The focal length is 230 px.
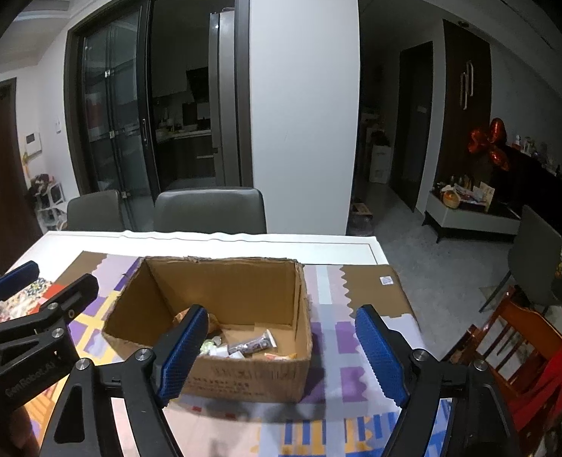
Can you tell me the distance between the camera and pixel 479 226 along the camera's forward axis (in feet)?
5.658

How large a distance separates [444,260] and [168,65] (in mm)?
4283

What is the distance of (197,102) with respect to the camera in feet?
10.202

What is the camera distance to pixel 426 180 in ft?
7.045

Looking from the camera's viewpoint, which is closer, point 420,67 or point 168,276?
point 168,276

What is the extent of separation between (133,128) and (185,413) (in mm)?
1710

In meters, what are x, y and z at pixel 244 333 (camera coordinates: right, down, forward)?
(-0.060, 0.173, 0.355)

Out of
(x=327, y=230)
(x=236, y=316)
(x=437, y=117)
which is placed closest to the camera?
(x=236, y=316)

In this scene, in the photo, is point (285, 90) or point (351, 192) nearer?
point (285, 90)

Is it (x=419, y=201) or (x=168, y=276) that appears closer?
(x=168, y=276)

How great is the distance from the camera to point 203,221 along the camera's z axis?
681mm

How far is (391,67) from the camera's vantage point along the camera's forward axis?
101.37 inches

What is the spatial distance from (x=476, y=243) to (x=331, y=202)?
1921mm

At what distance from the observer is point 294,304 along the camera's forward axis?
1.120 ft

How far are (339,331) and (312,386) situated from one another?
0.382ft

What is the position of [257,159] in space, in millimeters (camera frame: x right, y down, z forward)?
(-135, -394, 1290)

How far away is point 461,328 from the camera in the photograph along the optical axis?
105.8 cm

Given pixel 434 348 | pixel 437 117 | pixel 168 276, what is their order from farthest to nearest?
pixel 437 117 → pixel 434 348 → pixel 168 276

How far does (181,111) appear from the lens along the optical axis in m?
3.172

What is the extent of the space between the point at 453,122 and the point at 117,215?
8.704 feet

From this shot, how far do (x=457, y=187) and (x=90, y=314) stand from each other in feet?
8.467

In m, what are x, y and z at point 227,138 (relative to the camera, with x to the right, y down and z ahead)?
(-0.342, -0.581, 1.394)

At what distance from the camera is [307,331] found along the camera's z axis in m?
0.207
